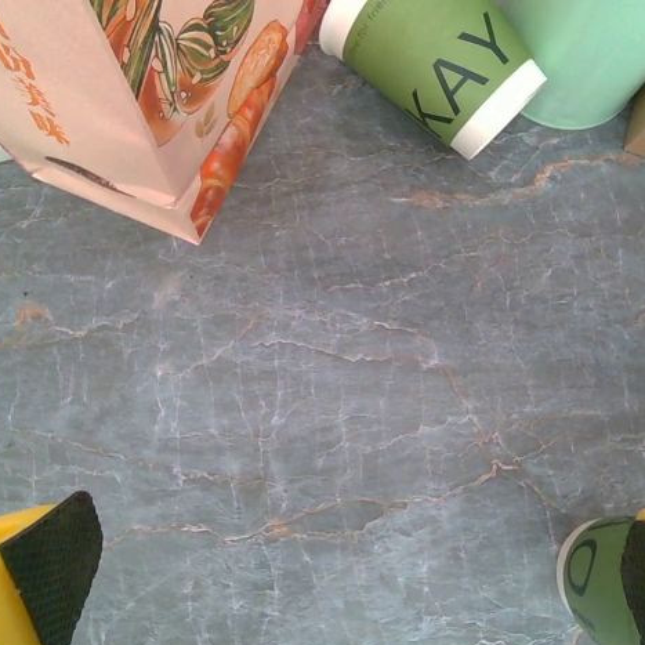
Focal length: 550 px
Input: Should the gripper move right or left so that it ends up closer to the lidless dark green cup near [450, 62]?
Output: right
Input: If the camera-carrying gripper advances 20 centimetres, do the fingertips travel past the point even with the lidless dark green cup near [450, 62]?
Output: No.
